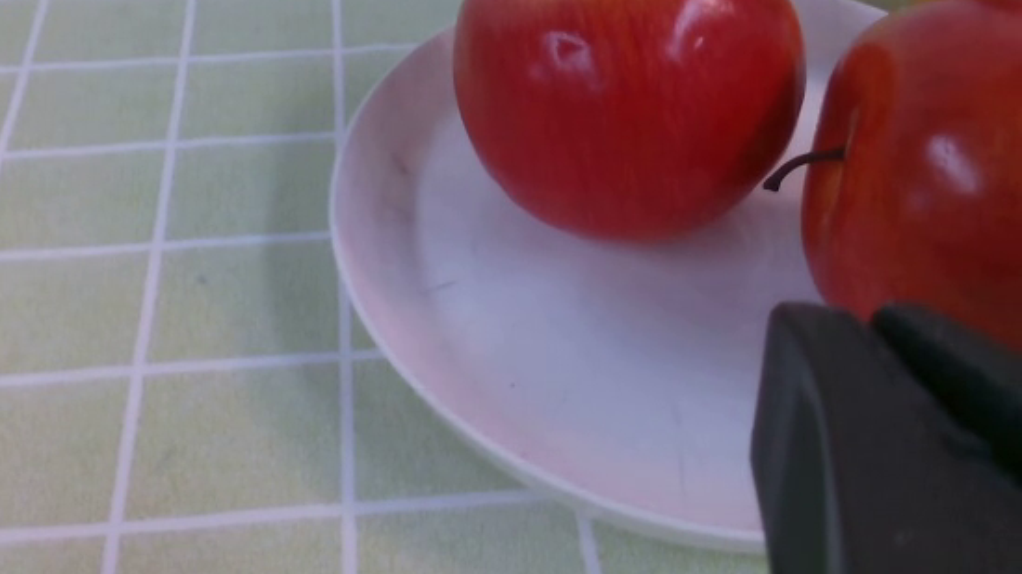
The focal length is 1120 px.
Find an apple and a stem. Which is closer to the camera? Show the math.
Apple: pixel (632, 71), depth ≈ 22.7 cm
Stem: pixel (772, 182), depth ≈ 26.3 cm
Compare the depths: 22.7 < 26.3
Closer to the camera: apple
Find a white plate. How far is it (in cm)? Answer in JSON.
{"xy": [599, 366], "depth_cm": 25.4}
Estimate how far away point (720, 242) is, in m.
0.281
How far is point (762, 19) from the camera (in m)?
0.234
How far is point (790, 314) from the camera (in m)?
0.108
